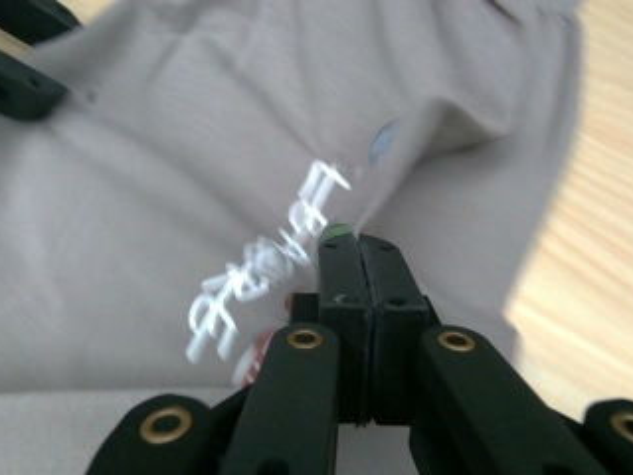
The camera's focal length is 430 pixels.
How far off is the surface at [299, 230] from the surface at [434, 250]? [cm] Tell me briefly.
As the crow flies, the surface at [434, 250] to the surface at [299, 230] is 5.2 cm.

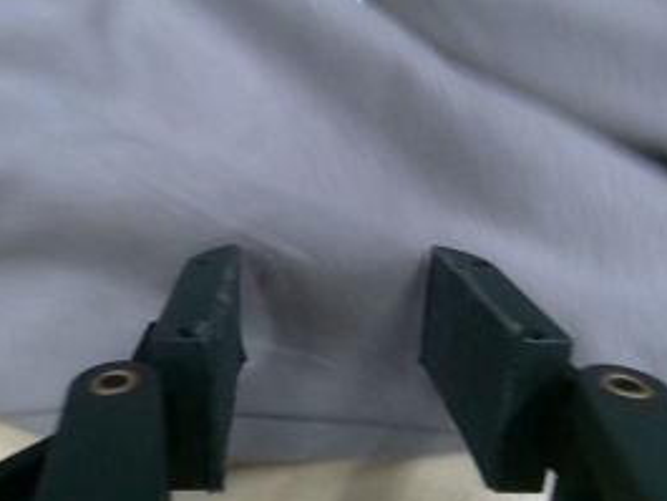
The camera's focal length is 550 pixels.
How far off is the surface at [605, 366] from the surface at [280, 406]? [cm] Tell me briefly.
As the crow flies, the surface at [280, 406] to the surface at [605, 366] is 5.4 cm.

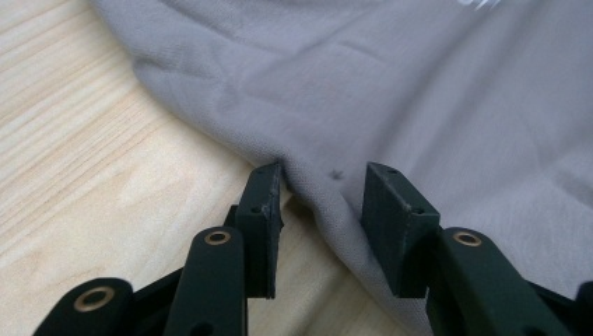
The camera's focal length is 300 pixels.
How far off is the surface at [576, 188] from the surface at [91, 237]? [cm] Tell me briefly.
As the crow flies, the surface at [91, 237] to the surface at [576, 188] is 16.9 cm.

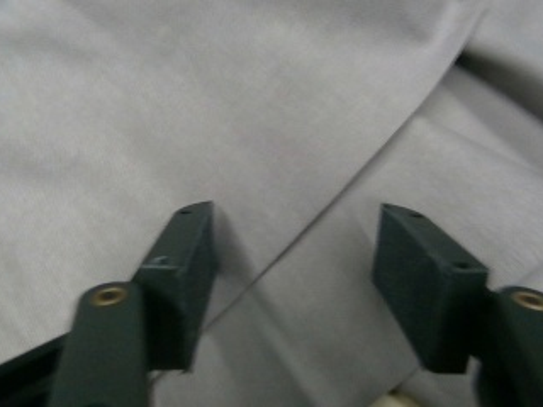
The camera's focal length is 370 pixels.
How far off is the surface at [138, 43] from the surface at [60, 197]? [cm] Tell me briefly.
As the crow flies, the surface at [60, 197] to the surface at [138, 43] is 7.7 cm.

